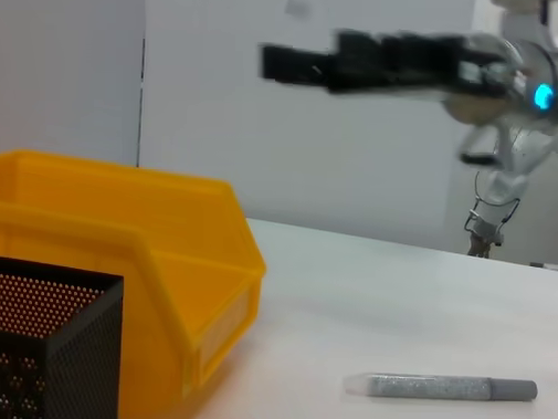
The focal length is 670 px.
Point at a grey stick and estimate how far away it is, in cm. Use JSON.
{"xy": [444, 389], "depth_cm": 45.0}
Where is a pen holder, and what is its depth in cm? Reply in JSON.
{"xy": [9, 336], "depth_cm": 26.1}
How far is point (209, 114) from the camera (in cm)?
87.4
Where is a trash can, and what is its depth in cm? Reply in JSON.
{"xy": [71, 242], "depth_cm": 38.1}
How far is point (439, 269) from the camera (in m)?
0.71
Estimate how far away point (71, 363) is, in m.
0.28
